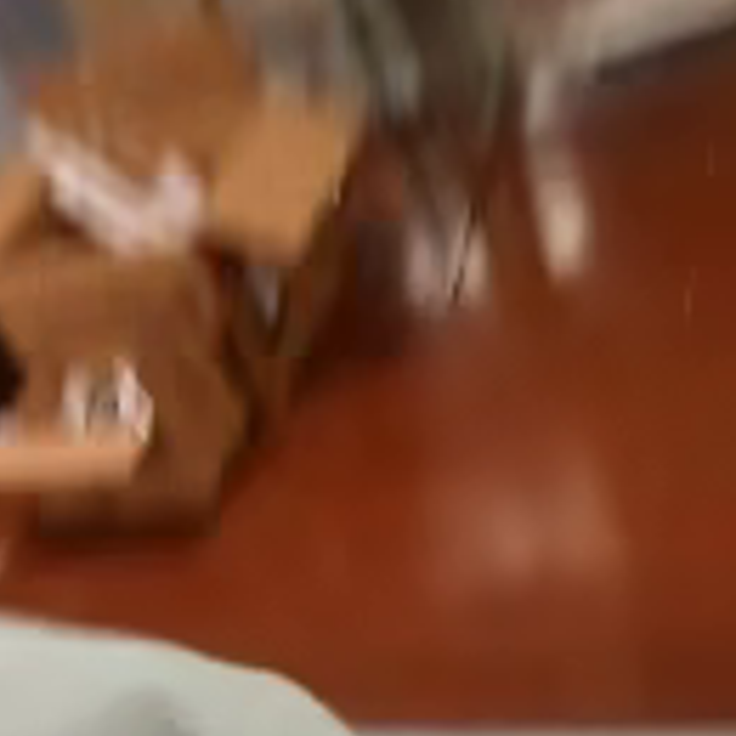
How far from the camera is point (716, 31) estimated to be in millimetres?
2486

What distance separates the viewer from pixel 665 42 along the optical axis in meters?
2.510

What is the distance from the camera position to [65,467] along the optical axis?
202.4 cm

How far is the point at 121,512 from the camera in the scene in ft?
6.747
